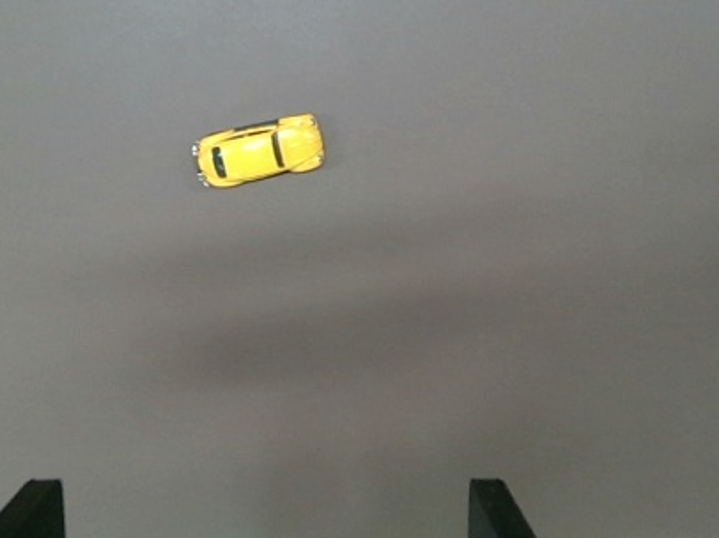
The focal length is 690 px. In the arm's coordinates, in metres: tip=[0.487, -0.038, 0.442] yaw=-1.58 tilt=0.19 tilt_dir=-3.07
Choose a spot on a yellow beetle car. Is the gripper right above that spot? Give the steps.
Yellow beetle car: pixel (261, 151)
Going straight down, the gripper lands at: (290, 168)
Error right in the picture ≈ -0.024 m
Error up in the picture ≈ 0.016 m
Picture right, in the arm's axes = (cos(yaw), sin(yaw)) = (cos(-1.58), sin(-1.58)) = (-0.009, -1.000)
Picture up, in the arm's axes = (-sin(yaw), cos(yaw)) = (1.000, -0.009)
Move = error right * picture right + error up * picture up = -0.024 * (-0.009, -1.000) + 0.016 * (1.000, -0.009) = (0.016, 0.024) m
Target = tip + move = (0.487, -0.038) + (0.016, 0.024) = (0.503, -0.014) m
Distance to move = sqrt(0.016^2 + 0.024^2) = 0.029 m
Lined up (within 0.02 m)? 0.029 >= 0.02, so no
